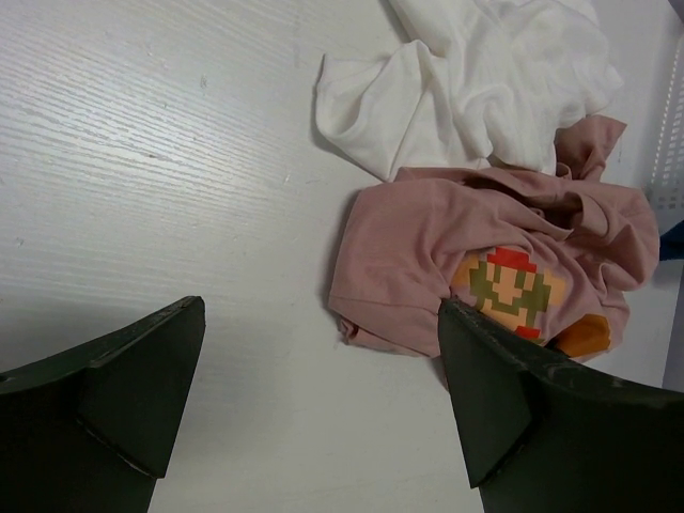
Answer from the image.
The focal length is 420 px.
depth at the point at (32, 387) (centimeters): 7.0
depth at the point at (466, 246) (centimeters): 30.9
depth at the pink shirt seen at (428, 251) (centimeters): 30.2
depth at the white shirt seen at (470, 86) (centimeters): 31.1
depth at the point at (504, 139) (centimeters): 33.4
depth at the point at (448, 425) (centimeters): 37.8
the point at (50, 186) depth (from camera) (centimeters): 20.1
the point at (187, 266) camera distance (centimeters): 24.0
